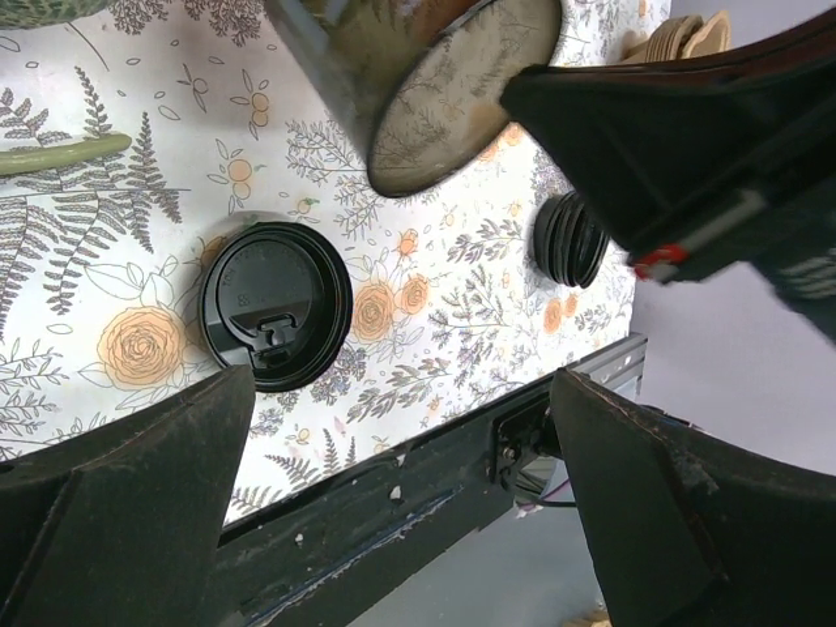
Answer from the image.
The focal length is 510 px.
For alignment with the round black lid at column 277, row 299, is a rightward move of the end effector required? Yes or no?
no

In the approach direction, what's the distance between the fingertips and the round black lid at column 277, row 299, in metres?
Estimated 0.107m.

